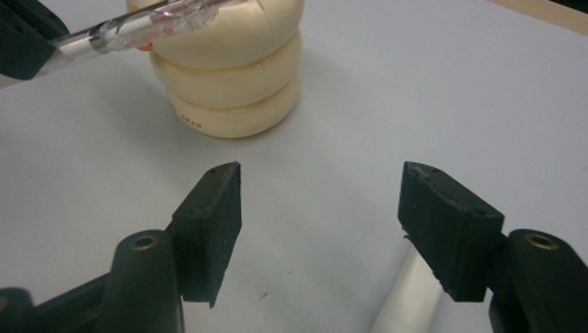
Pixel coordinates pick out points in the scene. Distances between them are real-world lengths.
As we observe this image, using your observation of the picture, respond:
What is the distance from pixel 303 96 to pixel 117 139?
0.489ft

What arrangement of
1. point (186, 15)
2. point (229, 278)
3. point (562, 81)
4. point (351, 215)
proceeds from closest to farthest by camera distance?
point (186, 15) < point (229, 278) < point (351, 215) < point (562, 81)

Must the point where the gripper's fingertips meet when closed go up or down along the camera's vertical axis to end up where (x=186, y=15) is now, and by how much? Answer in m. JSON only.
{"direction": "up", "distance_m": 0.071}

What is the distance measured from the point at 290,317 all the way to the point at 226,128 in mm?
125

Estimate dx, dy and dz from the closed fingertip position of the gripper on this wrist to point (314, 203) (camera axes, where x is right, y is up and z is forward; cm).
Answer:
(0.5, -1.6, 8.8)

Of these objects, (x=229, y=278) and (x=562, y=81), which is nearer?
(x=229, y=278)

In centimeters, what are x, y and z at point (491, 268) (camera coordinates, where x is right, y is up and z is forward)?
(4.8, -2.4, 7.1)

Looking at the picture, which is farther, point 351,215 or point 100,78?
point 100,78

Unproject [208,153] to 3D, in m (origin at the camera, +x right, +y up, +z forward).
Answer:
(-0.062, 0.010, 0.221)

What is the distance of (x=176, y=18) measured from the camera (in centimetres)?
12.4

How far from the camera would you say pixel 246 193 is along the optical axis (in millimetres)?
204

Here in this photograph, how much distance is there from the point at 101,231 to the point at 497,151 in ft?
0.921

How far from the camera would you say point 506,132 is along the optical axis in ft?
0.763

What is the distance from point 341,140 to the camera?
22.8cm

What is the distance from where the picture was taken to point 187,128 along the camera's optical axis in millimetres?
234

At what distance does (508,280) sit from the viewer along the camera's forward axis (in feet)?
0.214

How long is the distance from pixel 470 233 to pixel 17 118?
12.38 inches

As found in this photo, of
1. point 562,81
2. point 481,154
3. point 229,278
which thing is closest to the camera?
point 229,278

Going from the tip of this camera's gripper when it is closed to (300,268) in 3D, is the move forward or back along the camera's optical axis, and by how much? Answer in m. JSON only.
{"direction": "forward", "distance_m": 0.066}

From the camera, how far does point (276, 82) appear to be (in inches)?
7.55

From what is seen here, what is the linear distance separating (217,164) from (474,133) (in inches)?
7.78

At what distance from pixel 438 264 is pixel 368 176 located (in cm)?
13.3

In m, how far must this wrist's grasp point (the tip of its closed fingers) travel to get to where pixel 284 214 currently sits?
0.088

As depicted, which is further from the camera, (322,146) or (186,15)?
(322,146)

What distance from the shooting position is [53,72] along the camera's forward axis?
26.5cm

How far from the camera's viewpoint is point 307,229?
0.191 meters

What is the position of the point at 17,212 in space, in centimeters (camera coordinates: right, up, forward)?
(-18.0, -3.0, 19.6)
